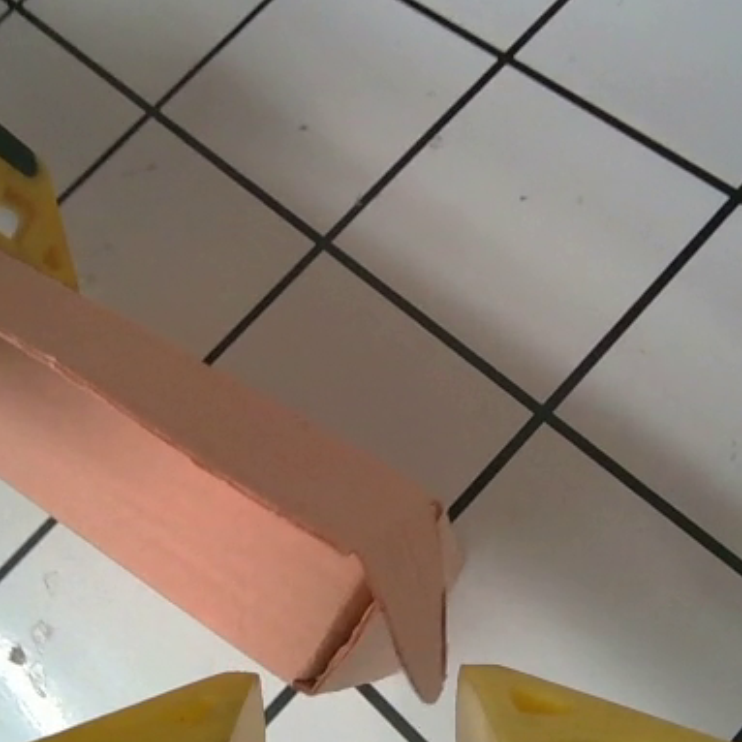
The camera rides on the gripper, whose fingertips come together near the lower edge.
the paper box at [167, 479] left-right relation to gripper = Left
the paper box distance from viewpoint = 13.8 centimeters
